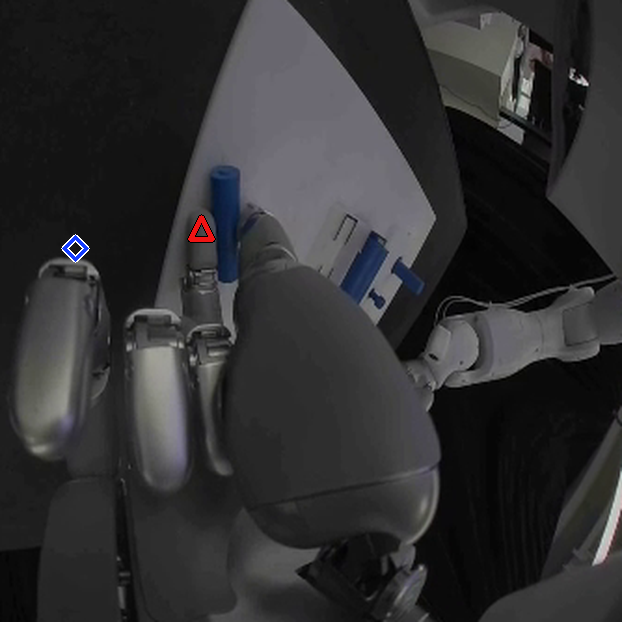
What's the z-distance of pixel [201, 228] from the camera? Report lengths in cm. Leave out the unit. 11
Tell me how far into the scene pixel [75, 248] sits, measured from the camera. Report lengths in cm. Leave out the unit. 8
